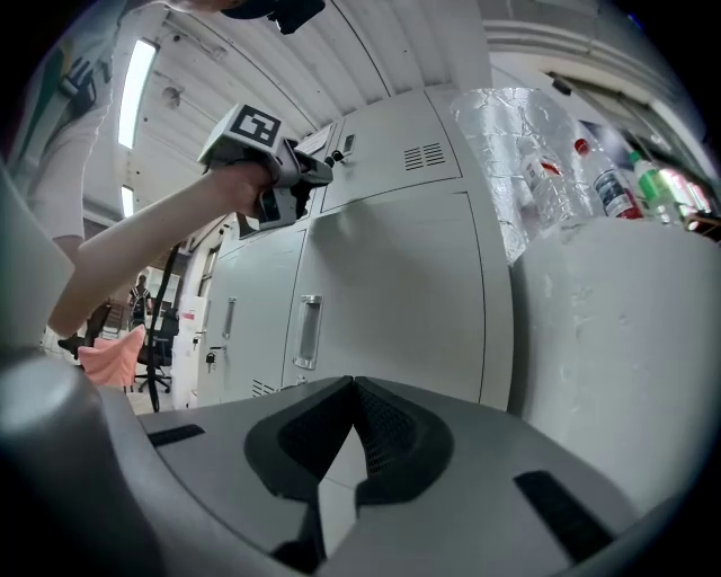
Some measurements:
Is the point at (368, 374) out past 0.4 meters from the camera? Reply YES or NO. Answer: NO
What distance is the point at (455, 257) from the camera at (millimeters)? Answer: 179
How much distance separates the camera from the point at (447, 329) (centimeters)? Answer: 16.8
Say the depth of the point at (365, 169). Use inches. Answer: 11.1
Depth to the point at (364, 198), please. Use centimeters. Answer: 26.2
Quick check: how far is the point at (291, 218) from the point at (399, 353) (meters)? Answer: 0.216
